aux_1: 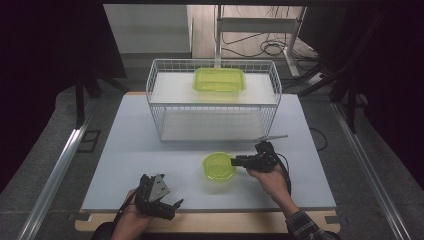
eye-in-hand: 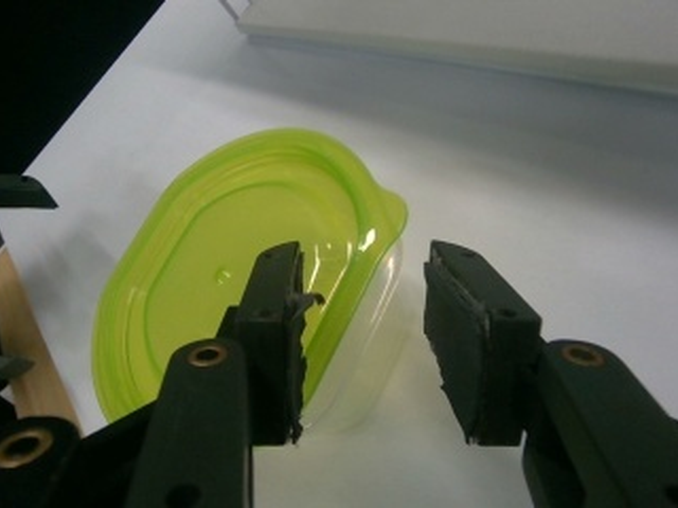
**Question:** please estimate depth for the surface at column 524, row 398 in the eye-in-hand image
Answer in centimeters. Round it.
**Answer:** Roughly 7 centimeters from the viewpoint.

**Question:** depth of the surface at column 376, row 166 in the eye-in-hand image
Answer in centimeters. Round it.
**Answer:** Roughly 21 centimeters from the viewpoint.

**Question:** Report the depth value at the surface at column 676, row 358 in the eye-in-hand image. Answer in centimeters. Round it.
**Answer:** Roughly 13 centimeters from the viewpoint.

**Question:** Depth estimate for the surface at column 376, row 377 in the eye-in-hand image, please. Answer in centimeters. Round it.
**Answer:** Estimated at 17 centimeters.

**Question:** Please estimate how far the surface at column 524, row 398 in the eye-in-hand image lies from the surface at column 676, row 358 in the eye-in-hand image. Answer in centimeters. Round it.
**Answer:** I get 8 centimeters.

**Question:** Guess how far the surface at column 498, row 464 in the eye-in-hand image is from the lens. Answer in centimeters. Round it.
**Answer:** Somewhere near 13 centimeters.

